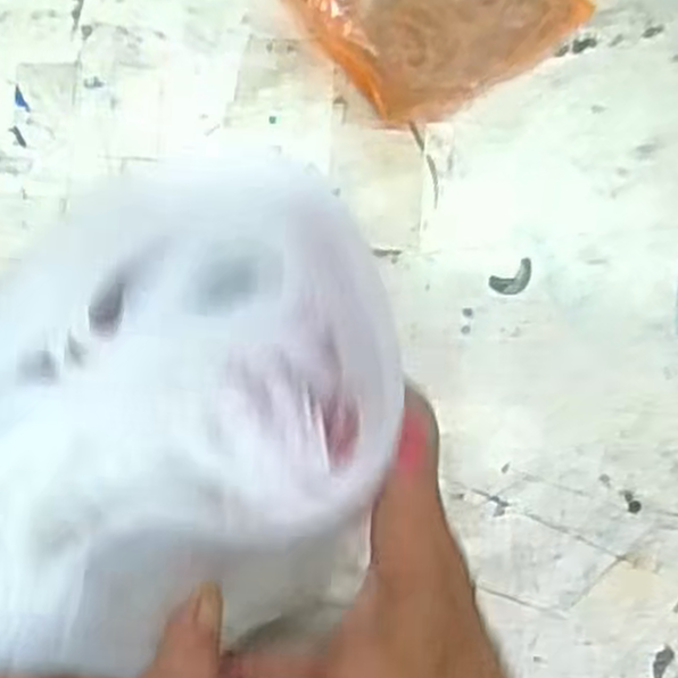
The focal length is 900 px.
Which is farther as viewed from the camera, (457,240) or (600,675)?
(457,240)

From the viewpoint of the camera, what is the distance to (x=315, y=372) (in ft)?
0.770

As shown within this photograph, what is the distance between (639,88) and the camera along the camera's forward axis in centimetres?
49.7

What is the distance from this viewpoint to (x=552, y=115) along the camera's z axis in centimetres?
49.1

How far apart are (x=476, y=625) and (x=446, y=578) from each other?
0.020m

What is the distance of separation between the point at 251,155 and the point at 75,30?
0.111 meters

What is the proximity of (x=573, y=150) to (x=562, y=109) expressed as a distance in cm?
2.1

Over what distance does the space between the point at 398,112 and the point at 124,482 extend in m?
0.292

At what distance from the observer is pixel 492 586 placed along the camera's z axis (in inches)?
17.04

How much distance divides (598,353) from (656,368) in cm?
2.7

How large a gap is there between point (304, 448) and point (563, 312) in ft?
0.883

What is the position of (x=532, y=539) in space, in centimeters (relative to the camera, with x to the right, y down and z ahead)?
(9.0, 9.8, 44.2)

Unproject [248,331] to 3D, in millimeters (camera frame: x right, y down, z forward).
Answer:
(-24, -1, 237)

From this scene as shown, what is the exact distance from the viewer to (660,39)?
0.505 m

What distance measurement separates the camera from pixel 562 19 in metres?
0.487

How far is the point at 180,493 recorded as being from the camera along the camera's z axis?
0.731 feet

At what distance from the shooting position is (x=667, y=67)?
502mm

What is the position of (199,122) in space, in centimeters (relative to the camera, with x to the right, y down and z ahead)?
(-7.3, -10.4, 47.5)

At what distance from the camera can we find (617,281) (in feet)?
1.557
